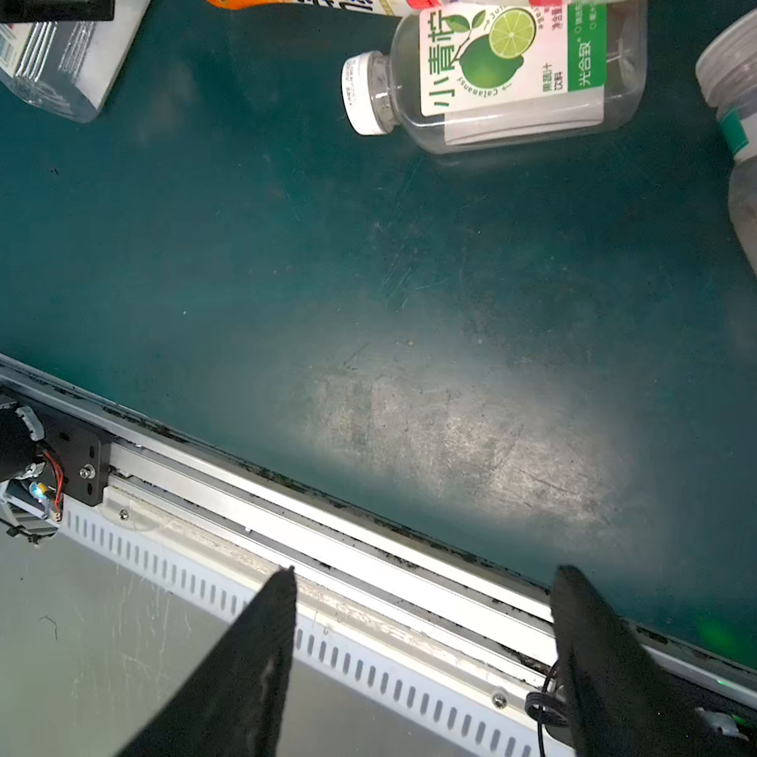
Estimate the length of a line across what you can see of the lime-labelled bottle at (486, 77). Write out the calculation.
True size: about 15.6 cm
Edges: (342, 80), (644, 74)
Size in the image = sqrt((644 - 342)^2 + (80 - 74)^2) = 302 px
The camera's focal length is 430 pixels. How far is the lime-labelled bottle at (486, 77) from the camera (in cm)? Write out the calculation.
Depth = focal length * true size / size in the image = 430 * 15.6 / 302 = 22.2 cm
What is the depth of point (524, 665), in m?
0.30
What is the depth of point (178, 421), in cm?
36.7
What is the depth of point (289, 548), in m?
0.35
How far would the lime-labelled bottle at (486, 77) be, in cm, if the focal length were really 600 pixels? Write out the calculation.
Depth = focal length * true size / size in the image = 600 * 15.6 / 302 = 31.0 cm
